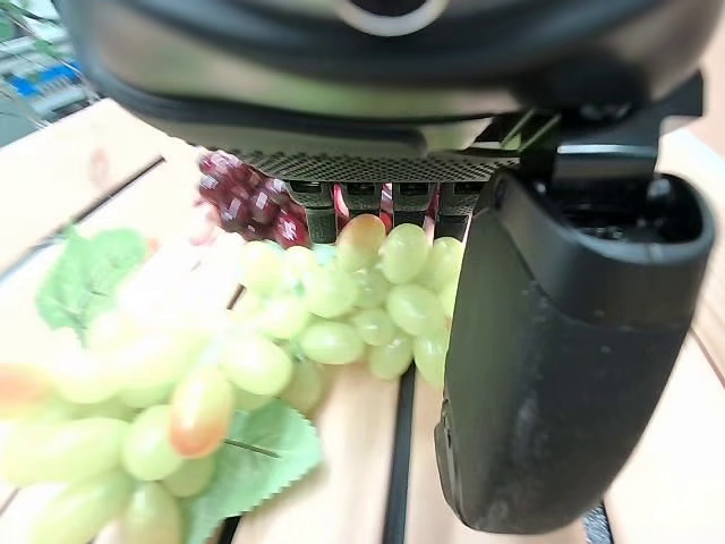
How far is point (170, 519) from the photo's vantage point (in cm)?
11.4

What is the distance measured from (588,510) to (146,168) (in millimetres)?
411

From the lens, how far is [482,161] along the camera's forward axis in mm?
76

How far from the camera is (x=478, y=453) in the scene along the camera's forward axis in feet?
0.232

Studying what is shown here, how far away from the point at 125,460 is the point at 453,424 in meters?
0.104

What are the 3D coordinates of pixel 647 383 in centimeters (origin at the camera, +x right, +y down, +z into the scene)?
(4.1, 1.5, 5.3)

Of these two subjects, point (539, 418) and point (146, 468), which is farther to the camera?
point (146, 468)

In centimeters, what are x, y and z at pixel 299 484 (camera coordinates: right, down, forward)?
(-3.3, 8.1, 13.8)

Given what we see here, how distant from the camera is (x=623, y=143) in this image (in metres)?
0.054

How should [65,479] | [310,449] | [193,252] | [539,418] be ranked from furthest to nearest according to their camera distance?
[193,252], [310,449], [65,479], [539,418]

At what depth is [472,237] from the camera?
0.234 ft

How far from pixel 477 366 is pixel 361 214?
81 mm

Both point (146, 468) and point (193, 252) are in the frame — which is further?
point (193, 252)

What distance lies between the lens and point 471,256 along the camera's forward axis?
0.071 m

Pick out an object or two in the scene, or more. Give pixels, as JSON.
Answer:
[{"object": "green grapes", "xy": [341, 319]}]

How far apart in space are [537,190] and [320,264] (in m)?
0.109

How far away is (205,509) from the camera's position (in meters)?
0.125

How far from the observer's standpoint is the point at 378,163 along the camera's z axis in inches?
3.37
